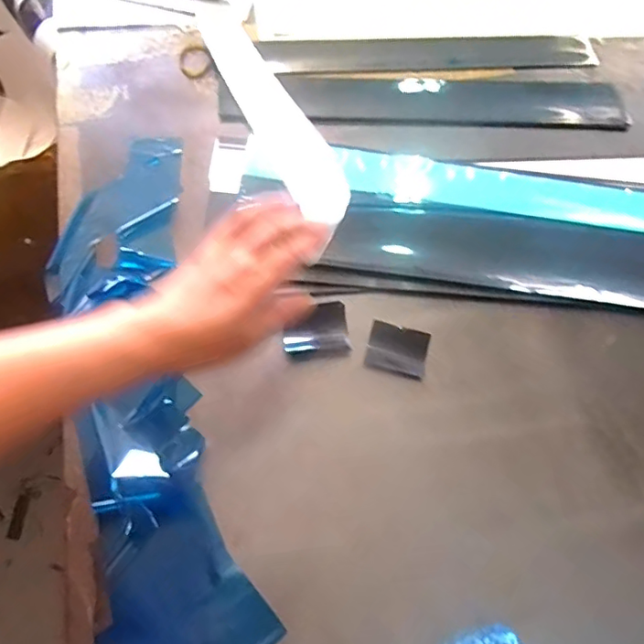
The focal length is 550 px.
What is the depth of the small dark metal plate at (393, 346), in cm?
53.6
